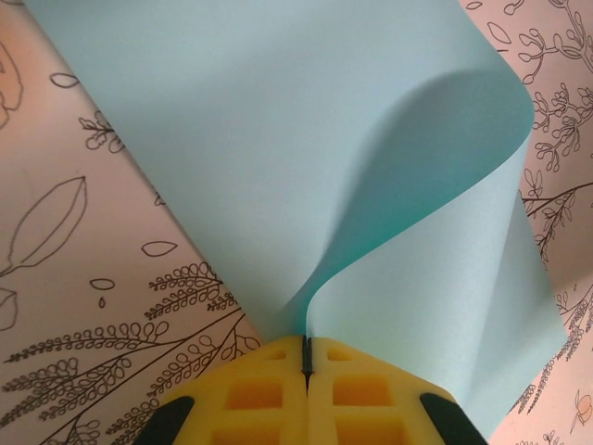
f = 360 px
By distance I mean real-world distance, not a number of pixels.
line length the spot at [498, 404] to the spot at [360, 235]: 9.3 centimeters
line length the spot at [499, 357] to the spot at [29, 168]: 15.0 centimeters
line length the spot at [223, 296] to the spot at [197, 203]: 2.3 centimeters
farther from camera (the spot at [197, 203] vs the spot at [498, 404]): the spot at [498, 404]
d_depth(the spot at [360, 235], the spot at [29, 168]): 3.1 centimeters
